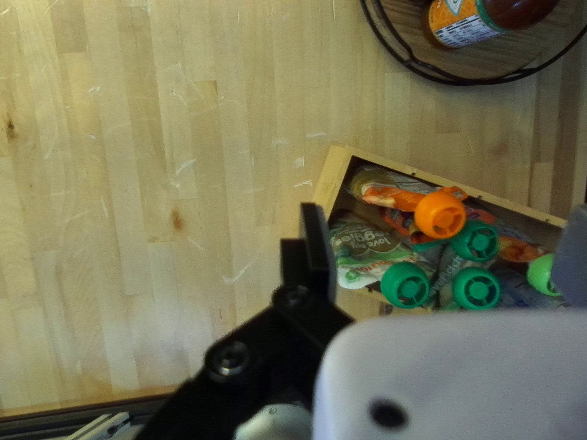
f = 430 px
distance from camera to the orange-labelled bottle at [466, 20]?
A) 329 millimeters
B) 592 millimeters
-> A)
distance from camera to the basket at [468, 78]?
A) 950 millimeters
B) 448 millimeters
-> B)
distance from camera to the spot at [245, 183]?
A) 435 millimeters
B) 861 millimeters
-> A)
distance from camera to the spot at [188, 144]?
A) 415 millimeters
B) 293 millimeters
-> A)
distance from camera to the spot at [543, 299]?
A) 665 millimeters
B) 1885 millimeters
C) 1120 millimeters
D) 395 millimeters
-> D)
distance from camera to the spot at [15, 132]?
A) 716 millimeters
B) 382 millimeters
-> B)
